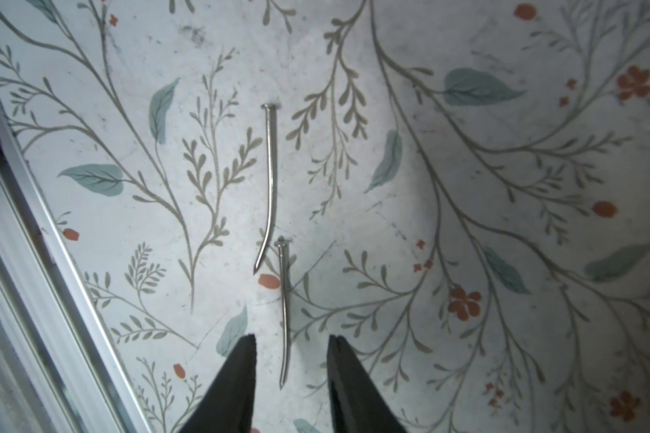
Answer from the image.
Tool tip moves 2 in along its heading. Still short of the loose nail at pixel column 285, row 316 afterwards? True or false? False
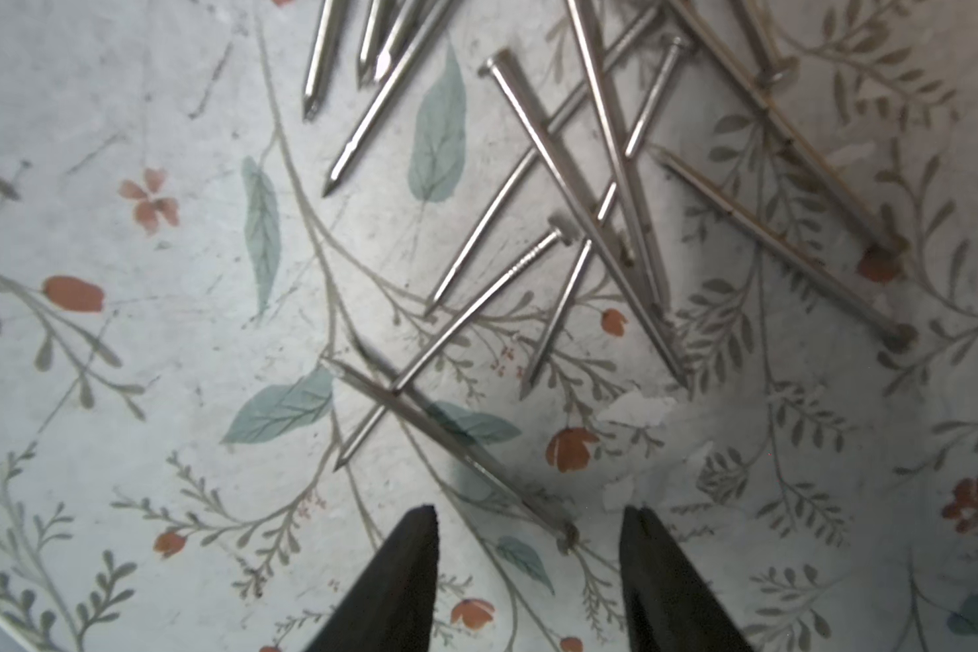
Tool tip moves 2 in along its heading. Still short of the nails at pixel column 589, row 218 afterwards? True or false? False
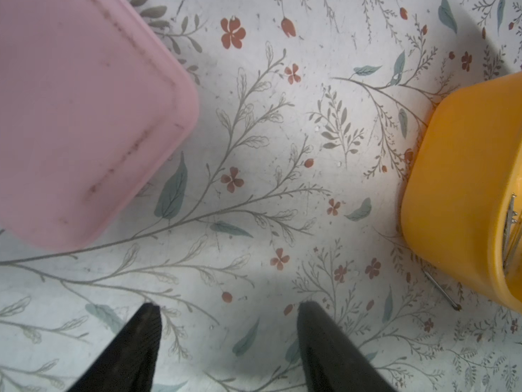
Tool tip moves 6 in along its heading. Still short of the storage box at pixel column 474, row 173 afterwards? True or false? False
